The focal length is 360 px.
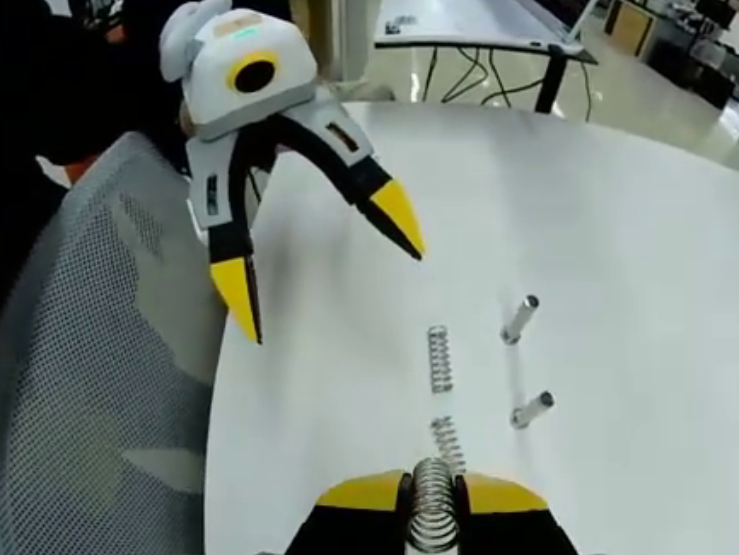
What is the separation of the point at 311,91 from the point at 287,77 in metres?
0.03

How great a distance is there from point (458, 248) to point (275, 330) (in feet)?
0.61

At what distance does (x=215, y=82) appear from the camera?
156 mm

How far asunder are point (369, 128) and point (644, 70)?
15.143ft

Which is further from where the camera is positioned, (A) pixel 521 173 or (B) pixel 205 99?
(A) pixel 521 173

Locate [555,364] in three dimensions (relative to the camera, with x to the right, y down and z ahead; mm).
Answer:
(156, 72, 269)

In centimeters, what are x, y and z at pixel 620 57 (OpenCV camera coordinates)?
(286.3, -285.5, 302.3)

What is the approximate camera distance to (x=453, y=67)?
2.23 metres

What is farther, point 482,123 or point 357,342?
point 482,123

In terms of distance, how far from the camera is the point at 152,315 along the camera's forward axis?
0.27 meters

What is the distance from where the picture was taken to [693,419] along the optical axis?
22.0 cm

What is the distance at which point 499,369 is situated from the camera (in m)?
0.27

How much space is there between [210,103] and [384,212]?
12.0 centimetres

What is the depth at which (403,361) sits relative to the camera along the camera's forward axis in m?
0.28

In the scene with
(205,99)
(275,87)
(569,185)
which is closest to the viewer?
(205,99)

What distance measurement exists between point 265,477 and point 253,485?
1.3 cm

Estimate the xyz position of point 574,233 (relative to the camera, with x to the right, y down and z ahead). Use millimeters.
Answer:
(223, -54, 352)

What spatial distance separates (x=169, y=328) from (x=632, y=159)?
650 millimetres

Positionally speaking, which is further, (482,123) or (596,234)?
(482,123)

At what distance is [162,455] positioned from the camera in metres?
0.24

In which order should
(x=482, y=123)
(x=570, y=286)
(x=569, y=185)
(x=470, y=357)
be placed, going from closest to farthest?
(x=470, y=357) → (x=570, y=286) → (x=569, y=185) → (x=482, y=123)

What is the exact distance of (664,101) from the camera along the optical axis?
94.25 inches

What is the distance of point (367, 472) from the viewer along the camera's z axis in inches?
9.21
